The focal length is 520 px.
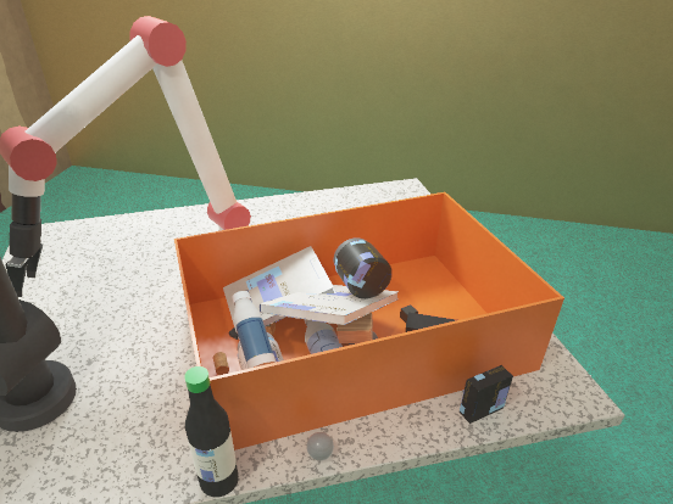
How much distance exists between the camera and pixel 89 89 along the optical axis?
2.984ft

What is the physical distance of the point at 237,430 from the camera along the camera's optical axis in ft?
2.610

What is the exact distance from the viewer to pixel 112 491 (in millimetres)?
754

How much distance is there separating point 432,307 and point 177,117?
65.5cm

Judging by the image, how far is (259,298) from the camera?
104.3cm

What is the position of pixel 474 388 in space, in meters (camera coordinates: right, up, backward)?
(0.218, -0.218, -0.834)

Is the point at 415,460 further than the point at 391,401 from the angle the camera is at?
No

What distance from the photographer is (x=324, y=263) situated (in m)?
1.185

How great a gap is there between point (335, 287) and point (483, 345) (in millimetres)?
326

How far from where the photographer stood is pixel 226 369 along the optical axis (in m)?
0.943

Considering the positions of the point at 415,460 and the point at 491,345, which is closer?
the point at 415,460

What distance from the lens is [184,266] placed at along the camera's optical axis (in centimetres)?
106.5

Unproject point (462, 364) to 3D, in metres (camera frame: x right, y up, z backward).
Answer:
(0.213, -0.192, -0.894)

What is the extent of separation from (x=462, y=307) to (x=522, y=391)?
235 mm

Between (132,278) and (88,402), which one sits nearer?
(88,402)

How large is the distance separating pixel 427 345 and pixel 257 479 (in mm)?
335

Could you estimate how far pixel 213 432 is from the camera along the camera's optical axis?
26.65 inches
